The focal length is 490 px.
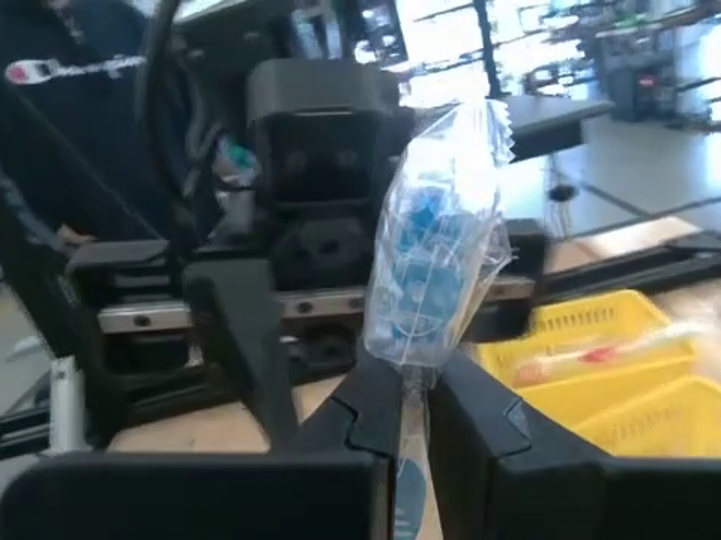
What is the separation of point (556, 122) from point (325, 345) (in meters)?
0.784

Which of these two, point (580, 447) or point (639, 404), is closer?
point (580, 447)

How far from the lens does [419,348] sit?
0.085m

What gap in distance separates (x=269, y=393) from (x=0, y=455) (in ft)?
2.029

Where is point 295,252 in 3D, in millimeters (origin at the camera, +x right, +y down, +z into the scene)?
(-26, -7, 197)

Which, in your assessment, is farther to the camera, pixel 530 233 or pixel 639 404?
pixel 639 404

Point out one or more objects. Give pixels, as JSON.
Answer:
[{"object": "handle", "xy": [410, 404]}]

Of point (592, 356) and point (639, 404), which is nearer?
point (639, 404)

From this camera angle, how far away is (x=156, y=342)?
0.665 feet

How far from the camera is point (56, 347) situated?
0.527 metres

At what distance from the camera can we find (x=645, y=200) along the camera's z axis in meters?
2.803

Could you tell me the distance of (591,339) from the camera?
42.5 cm

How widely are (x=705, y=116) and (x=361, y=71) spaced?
466.5 centimetres

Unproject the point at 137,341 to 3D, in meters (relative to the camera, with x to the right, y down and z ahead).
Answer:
(-0.091, 0.029, 0.200)

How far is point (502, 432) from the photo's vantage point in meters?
0.064

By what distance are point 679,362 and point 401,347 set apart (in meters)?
0.347

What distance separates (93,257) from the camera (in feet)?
0.579

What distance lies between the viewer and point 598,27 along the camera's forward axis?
3.856 meters
